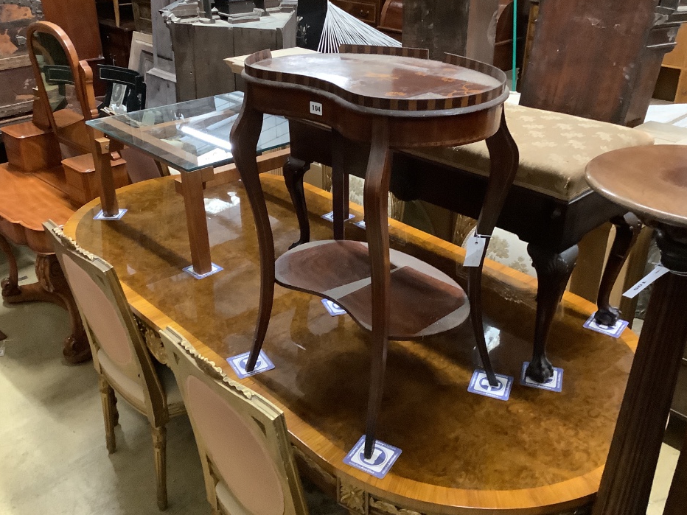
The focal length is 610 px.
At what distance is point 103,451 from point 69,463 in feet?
0.35

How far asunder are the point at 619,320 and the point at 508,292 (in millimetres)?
329

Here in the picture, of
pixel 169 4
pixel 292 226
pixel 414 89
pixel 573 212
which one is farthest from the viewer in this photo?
pixel 169 4

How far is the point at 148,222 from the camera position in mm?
2364

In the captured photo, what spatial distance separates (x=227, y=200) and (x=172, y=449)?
41.1 inches

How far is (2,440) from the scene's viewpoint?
2.11 metres

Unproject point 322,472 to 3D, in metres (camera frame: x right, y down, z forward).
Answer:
(-0.05, 0.46, 1.31)

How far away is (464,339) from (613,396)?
0.41 m

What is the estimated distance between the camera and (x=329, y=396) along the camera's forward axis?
1.48 meters

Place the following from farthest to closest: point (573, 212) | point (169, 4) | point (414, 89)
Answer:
point (169, 4), point (573, 212), point (414, 89)

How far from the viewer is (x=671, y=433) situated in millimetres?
2135

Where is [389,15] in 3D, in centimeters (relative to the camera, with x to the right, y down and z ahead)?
(37, -193, 481)

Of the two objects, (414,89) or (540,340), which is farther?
(540,340)

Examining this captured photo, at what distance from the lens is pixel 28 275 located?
10.1 feet

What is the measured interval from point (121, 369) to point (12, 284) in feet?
4.69

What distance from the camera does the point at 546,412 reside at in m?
1.42

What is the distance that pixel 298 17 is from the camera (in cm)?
371

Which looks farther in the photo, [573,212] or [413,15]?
[413,15]

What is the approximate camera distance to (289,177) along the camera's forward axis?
2.12 m

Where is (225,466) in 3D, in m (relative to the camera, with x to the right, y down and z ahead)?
(-0.24, 0.43, 1.26)

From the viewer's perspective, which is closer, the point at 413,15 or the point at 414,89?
the point at 414,89

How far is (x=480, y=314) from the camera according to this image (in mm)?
1407

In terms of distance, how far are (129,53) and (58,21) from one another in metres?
0.54
